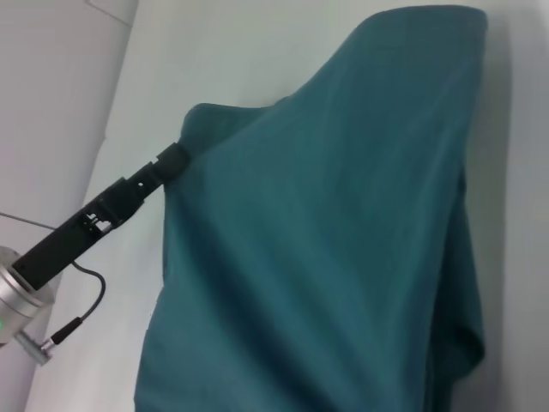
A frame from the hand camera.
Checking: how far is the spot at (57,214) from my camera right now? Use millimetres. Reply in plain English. Measured from the camera, the spot at (57,214) is 838 mm away.
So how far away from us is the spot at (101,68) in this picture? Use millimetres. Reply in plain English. From where the picture was taken, the spot at (101,68) is about 908 mm away.
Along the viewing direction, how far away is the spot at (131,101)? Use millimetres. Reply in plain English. In camera coordinates, the spot at (131,101) has a depth of 785 mm.
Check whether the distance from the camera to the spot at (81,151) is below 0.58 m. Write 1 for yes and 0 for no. 0
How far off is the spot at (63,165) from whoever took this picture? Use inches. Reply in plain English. From the viewpoint of this photo, the spot at (63,165) is 33.5 in away.
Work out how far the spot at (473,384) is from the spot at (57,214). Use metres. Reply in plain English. The straight-line distance between the spot at (473,384) and the spot at (57,214) is 0.761 m.
